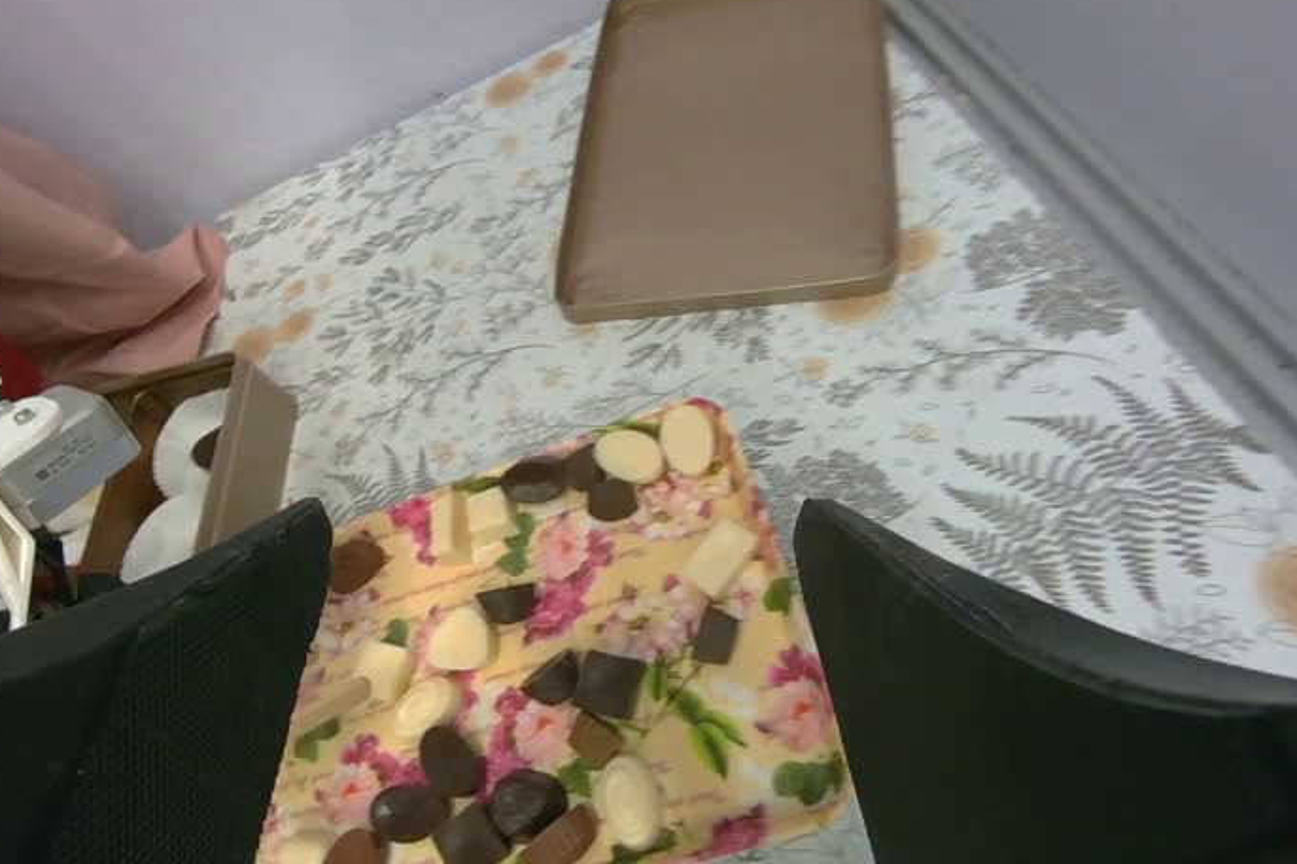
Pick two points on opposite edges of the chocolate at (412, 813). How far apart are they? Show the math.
True span ≈ 3.7 cm
Edges: (369, 813), (449, 813)
Span in the image = 449 − 369 = 80 px
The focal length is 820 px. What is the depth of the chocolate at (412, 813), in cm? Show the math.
Distance from the camera = focal length × true span / span in the image = 820 × 3.7 / 80 = 37.9 cm
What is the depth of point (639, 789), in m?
0.347
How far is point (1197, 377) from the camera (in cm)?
36.7
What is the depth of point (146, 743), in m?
0.085
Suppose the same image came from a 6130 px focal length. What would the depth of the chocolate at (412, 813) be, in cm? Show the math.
Distance from the camera = focal length × true span / span in the image = 6130 × 3.7 / 80 = 283.5 cm
